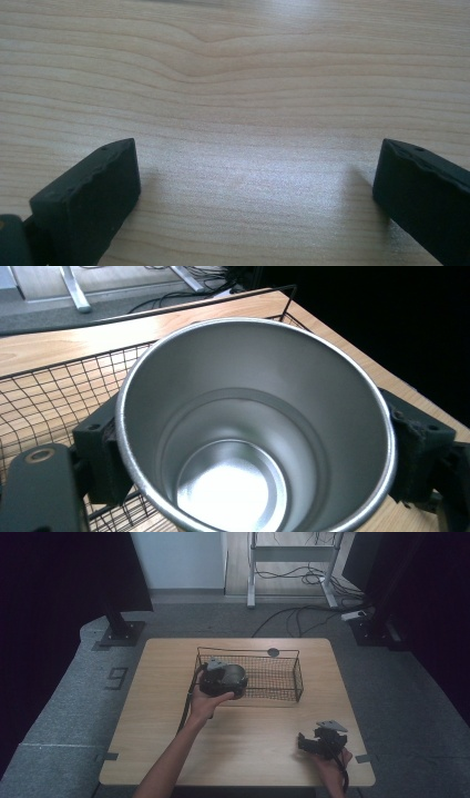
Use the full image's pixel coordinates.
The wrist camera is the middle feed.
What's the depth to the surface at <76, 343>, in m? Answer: 0.344
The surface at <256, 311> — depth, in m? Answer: 0.484
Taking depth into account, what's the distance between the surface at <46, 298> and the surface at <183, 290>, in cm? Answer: 80.3
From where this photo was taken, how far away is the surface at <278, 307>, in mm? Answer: 511
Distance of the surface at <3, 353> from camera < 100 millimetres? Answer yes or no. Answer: No.
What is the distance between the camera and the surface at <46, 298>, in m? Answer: 1.333
